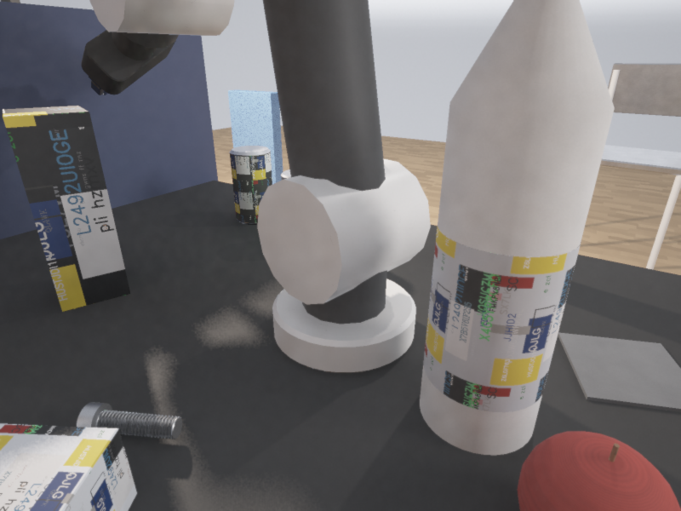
Operator: Tell me which of point (160, 281) and the can at (249, 180) sits nearer to the lens.
Robot: point (160, 281)
Operator: distance the box at (69, 202) and point (164, 152)
[m] Digits only.
Robot: 0.464
Operator: Tell me: the tile at (624, 371) or the box at (69, 202), which is nearer the camera?
Robot: tile
Operator: Estimate the camera's range to the bolt at (129, 422). [m] Digits only.
Robot: 0.311
Operator: How far away from the viewer does point (164, 152) sit in m? Digits only.
Robot: 0.878
Operator: Point (315, 335) is how far from the camera in m? Digits only.
Robot: 0.380
Operator: Guess how far point (314, 292) is from the lens. [m] Digits only.
Robot: 0.365
